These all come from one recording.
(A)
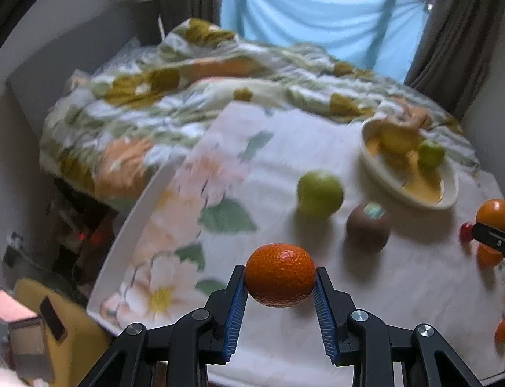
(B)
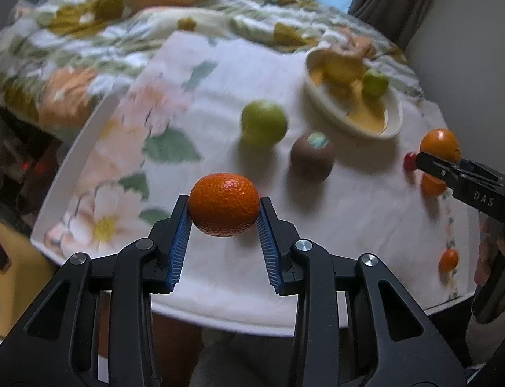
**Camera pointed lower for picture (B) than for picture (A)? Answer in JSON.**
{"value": "yes"}

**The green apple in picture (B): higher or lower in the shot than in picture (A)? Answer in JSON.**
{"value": "higher"}

